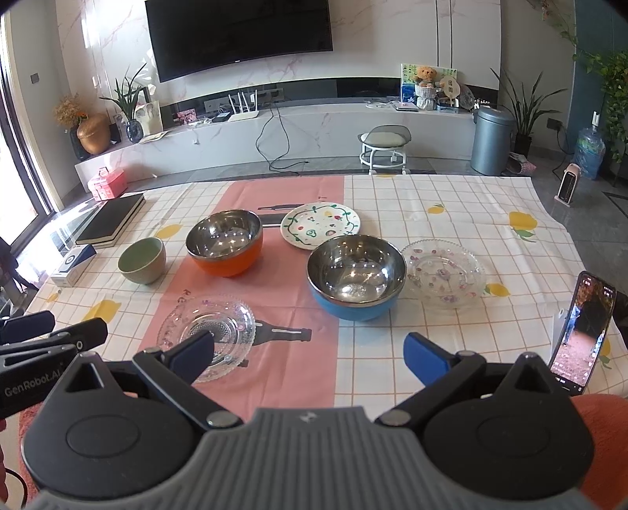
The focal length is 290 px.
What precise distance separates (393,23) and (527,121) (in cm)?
112.4

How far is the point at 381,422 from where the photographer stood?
0.180 feet

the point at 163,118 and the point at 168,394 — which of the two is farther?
the point at 163,118

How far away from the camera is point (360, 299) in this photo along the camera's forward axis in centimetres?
37.6

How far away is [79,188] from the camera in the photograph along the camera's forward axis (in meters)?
2.083

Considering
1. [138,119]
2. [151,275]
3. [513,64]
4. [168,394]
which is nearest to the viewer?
[168,394]

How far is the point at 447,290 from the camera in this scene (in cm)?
41.0

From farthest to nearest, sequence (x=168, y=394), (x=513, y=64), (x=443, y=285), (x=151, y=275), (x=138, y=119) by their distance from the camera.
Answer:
1. (x=138, y=119)
2. (x=513, y=64)
3. (x=151, y=275)
4. (x=443, y=285)
5. (x=168, y=394)

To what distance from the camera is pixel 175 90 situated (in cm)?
174.5

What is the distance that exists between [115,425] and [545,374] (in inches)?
4.49

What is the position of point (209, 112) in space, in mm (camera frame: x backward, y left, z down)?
(-1863, 732, -1110)

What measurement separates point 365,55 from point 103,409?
6.776 feet

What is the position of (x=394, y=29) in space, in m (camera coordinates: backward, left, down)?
(-1.373, -0.541, -1.495)

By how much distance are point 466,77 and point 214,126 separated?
1.762 metres

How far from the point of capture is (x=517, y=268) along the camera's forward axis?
425 mm

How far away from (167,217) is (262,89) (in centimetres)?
154.0

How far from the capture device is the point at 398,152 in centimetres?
149.3

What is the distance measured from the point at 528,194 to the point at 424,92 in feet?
4.323

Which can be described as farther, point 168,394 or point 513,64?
point 513,64

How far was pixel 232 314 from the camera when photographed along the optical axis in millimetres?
415

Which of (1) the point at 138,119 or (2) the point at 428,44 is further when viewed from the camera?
(1) the point at 138,119

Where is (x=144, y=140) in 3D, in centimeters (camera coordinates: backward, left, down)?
(-177.7, 121.6, -90.6)

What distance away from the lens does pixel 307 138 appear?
173.1cm
